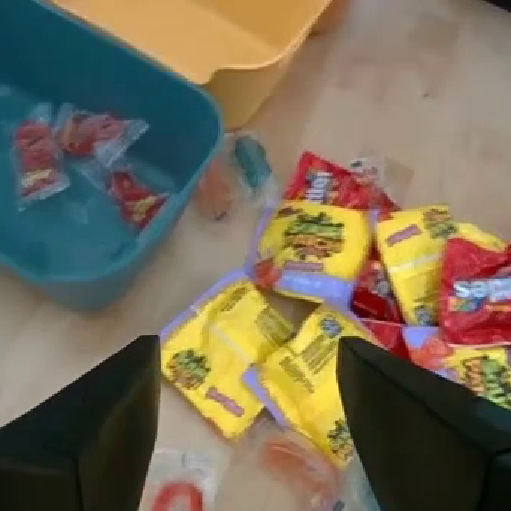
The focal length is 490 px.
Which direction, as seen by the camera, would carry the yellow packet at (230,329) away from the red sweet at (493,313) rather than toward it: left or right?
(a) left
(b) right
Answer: a
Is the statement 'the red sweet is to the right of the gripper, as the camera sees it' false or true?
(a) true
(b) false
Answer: a
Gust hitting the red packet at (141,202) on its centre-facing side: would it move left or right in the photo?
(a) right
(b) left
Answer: b
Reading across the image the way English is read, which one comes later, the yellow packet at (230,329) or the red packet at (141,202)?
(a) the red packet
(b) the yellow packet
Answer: b
